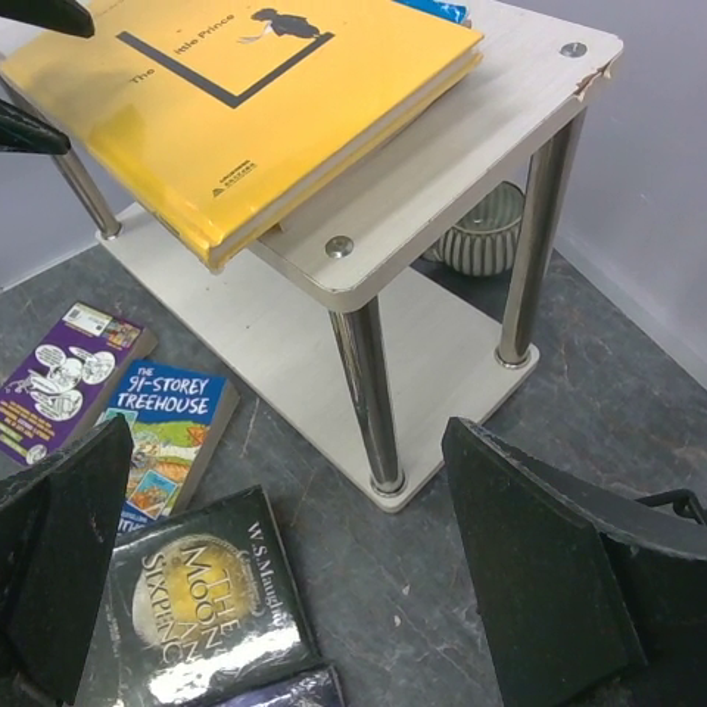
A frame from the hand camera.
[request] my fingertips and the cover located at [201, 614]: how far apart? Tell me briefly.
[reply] Estimated at 15.6 inches.
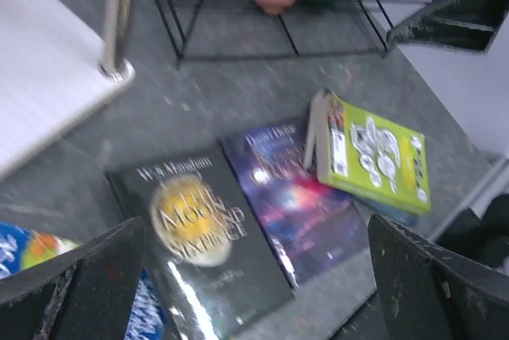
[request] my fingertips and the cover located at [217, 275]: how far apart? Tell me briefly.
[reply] Estimated at 11.3 inches.
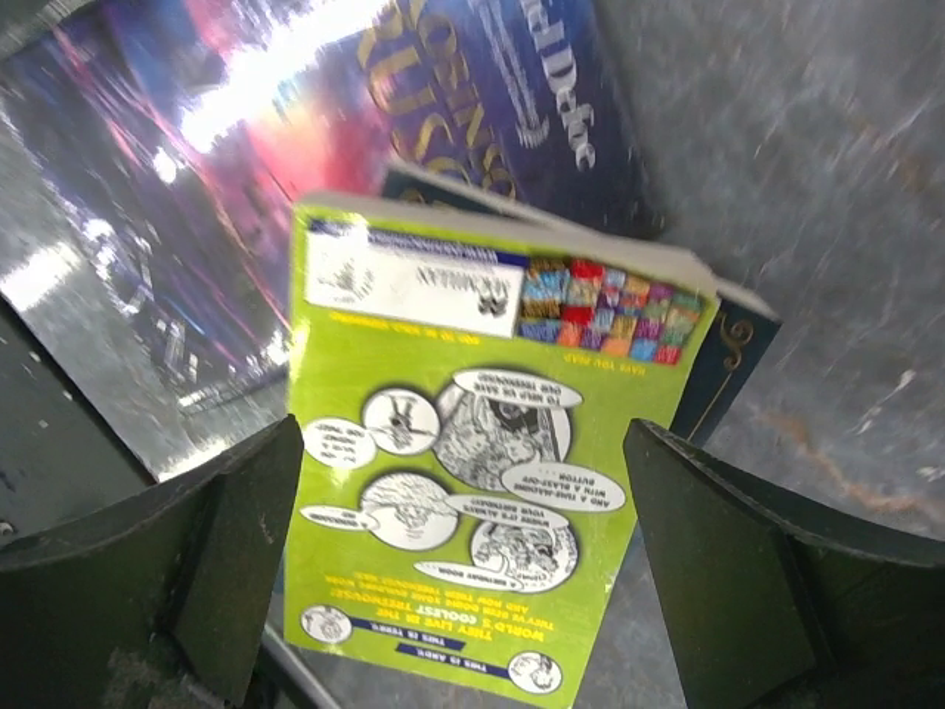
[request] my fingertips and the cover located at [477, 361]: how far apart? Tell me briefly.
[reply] Estimated at 1.7 inches.
